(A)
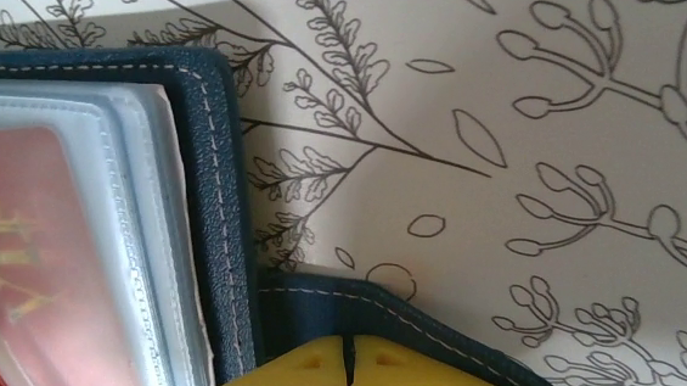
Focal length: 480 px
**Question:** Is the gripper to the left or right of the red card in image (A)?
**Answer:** Right.

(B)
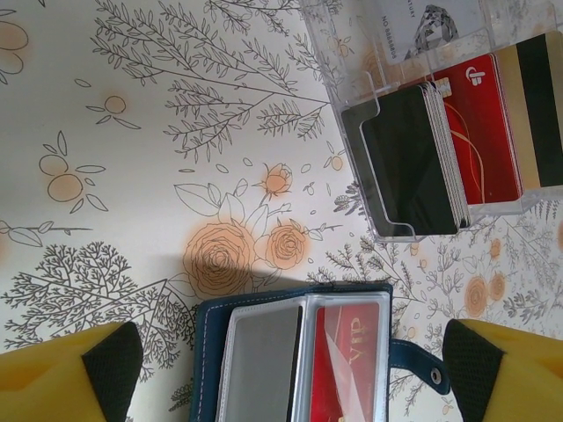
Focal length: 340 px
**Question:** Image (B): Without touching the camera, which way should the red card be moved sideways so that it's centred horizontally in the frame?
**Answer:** Left.

